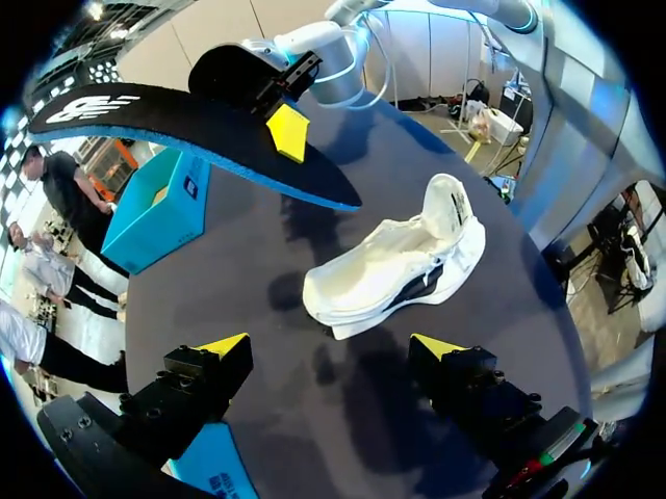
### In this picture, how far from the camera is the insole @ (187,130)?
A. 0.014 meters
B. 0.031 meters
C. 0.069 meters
C

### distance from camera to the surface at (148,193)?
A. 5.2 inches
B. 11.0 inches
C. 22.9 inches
C

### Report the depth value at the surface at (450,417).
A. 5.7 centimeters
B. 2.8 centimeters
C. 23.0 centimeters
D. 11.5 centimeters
A

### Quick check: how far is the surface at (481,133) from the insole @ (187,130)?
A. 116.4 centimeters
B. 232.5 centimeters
B

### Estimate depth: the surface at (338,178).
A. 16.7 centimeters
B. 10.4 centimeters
A

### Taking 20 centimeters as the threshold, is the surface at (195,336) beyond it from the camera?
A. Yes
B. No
A

